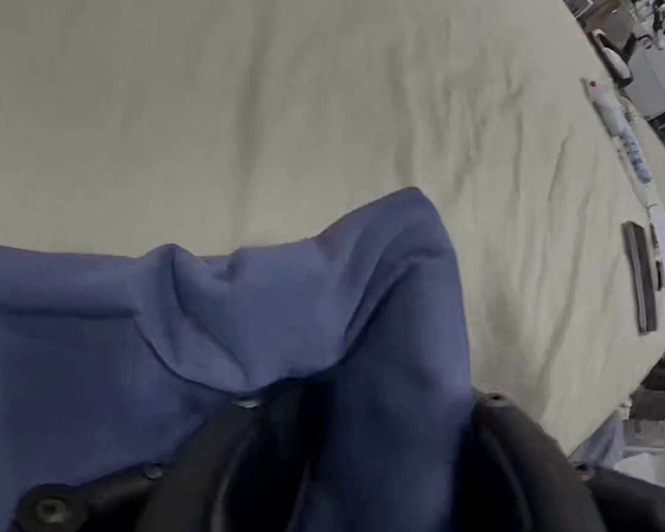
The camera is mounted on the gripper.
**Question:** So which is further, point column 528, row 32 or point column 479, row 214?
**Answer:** point column 528, row 32

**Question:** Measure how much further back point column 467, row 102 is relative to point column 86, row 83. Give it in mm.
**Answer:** 126 millimetres

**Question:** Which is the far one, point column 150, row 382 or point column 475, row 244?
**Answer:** point column 475, row 244

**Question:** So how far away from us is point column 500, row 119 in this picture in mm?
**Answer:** 280 millimetres

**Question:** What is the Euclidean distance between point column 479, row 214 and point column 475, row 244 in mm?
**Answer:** 26 millimetres

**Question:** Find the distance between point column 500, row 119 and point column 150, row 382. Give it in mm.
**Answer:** 334 millimetres

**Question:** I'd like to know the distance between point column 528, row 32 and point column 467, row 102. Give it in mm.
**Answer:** 311 millimetres

